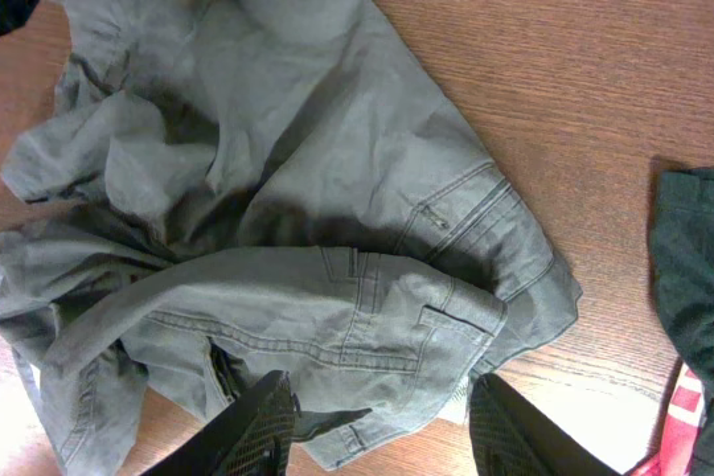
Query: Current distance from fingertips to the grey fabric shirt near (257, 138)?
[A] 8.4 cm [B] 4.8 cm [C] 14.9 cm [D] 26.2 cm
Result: [D] 26.2 cm
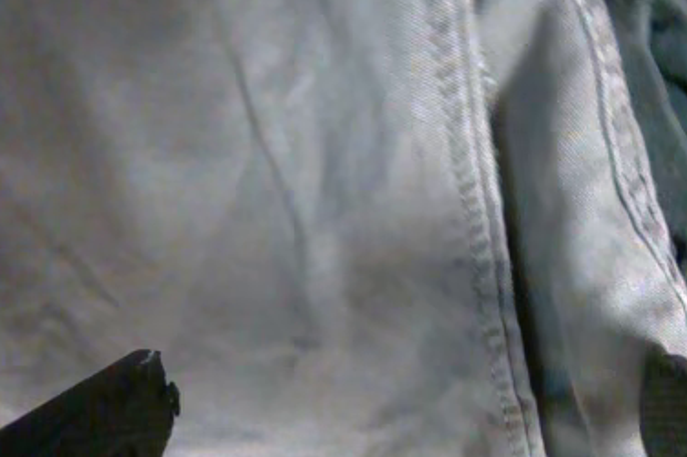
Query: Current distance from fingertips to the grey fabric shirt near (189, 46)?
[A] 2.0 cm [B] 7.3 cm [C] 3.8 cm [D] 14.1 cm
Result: [B] 7.3 cm
